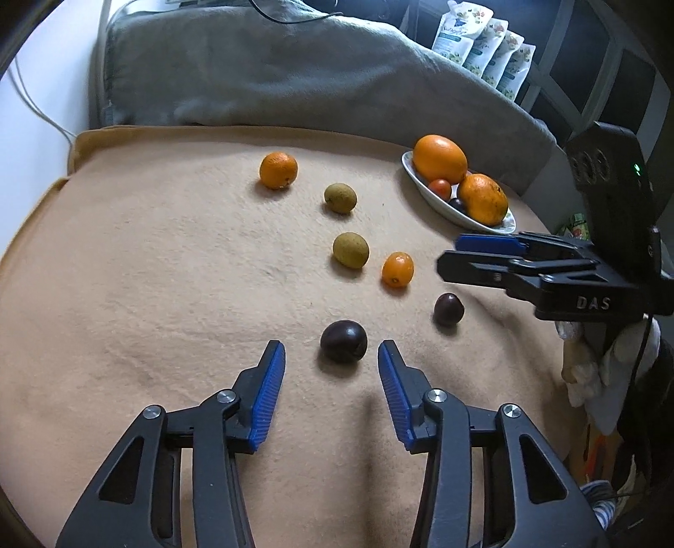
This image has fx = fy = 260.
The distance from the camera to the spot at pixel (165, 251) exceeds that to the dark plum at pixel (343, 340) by 0.026 m.
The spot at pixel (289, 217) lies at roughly 0.209 m from the camera.
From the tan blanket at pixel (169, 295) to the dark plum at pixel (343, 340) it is 0.108 m.
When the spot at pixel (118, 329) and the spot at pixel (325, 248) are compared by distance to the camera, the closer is the spot at pixel (118, 329).
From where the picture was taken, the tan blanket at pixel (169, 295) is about 0.136 m away.
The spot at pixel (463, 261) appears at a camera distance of 0.134 m.
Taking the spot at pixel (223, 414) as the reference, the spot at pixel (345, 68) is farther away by 0.173 m.
